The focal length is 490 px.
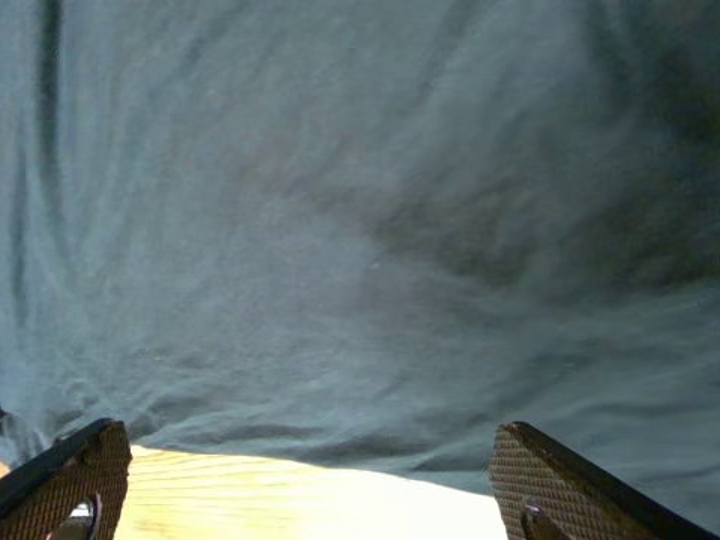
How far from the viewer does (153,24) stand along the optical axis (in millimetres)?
172

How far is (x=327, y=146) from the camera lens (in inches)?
6.58

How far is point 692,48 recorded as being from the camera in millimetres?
120

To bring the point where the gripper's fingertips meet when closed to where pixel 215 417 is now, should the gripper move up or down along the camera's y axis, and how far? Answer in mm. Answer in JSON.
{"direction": "down", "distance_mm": 50}

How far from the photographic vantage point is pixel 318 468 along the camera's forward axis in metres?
0.253

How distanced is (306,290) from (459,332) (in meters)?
0.063

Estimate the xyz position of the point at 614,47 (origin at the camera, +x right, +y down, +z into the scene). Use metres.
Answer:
(0.062, -0.055, 0.125)

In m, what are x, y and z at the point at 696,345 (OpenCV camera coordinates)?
(0.096, 0.022, 0.150)

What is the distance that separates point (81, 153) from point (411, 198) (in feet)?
0.532

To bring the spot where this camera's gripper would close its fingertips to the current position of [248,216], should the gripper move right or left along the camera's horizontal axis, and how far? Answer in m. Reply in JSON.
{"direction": "left", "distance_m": 0.036}

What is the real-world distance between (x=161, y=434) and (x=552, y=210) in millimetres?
274

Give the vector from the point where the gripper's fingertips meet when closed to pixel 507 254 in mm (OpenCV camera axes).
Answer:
(56, -39, 65)

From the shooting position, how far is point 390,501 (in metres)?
0.241

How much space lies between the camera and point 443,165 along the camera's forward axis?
0.155 meters

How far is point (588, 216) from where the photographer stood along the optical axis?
0.145 metres

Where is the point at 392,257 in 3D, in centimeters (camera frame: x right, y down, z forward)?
(1.1, -0.5, 17.7)

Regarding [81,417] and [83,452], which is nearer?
[83,452]

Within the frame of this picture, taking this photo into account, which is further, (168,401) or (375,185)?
(168,401)

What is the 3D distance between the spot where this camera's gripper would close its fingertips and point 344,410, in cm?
13.3

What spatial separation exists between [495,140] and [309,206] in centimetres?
6.9

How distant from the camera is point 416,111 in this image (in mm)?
150

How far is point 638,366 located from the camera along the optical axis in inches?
6.29

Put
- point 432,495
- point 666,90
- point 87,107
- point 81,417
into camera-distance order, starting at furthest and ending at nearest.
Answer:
1. point 81,417
2. point 432,495
3. point 87,107
4. point 666,90

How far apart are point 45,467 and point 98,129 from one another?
0.600 feet

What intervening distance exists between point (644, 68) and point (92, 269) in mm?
260

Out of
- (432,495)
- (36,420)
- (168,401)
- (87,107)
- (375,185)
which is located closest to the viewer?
(375,185)

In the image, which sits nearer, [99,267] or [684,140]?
[684,140]
